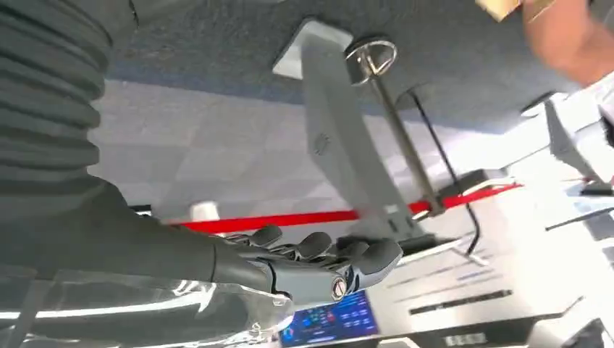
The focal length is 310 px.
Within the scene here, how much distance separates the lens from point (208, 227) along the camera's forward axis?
80.2cm

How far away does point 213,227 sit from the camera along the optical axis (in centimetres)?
81.4
